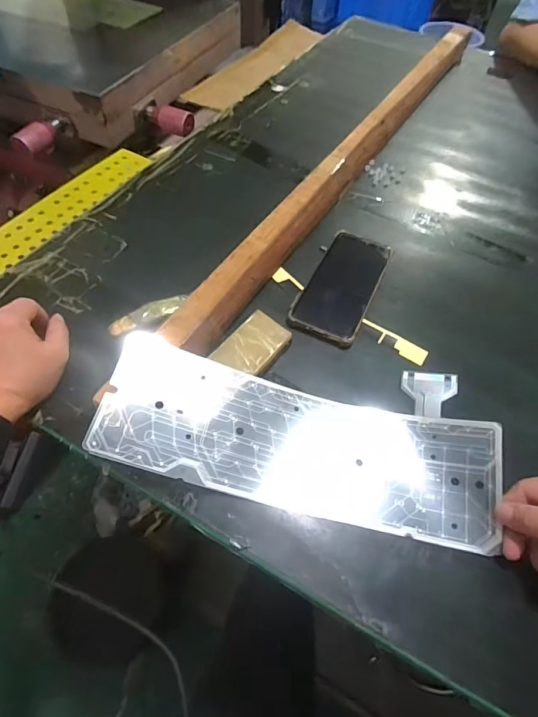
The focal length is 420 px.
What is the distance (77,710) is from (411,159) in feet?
3.973

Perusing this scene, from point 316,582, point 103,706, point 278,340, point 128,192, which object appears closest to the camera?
point 316,582

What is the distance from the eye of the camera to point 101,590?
83.9cm

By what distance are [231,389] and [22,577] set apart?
0.950 m

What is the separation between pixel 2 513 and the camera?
3.409 feet

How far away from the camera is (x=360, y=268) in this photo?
1.632ft

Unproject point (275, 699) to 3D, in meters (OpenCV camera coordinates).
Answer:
(0.009, 0.474, 0.579)

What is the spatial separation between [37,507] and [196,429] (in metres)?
0.927

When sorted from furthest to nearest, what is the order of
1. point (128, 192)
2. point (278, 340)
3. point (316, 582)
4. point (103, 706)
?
point (103, 706) → point (128, 192) → point (278, 340) → point (316, 582)

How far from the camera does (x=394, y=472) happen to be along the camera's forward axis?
381 mm

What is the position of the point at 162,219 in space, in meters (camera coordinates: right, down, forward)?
(-0.146, -0.192, 0.573)

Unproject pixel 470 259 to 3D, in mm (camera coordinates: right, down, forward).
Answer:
(271, -134, 559)

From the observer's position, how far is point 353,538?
1.128 ft

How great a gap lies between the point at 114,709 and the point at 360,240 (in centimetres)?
100.0

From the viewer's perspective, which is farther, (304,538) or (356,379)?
(356,379)

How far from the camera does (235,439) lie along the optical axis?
0.373m

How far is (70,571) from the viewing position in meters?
0.824

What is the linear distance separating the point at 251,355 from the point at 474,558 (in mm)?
261

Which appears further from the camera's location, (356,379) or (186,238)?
(186,238)

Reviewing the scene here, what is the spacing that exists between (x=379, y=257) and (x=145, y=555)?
783 mm

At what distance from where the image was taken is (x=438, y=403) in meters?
0.400

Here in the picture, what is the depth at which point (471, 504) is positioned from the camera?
1.180ft

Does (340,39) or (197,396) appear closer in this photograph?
(197,396)
